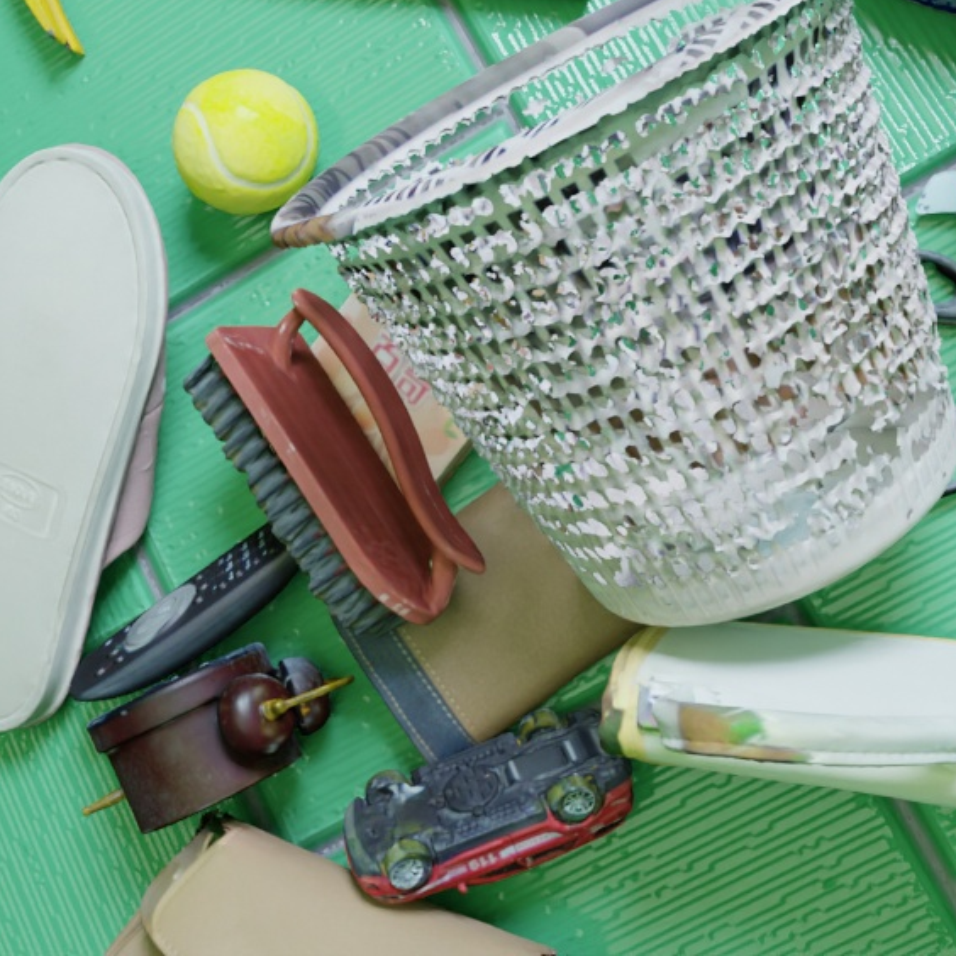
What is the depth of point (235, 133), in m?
0.67
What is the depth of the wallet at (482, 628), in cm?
66.1
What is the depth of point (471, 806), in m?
0.61
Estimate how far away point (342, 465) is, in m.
0.61
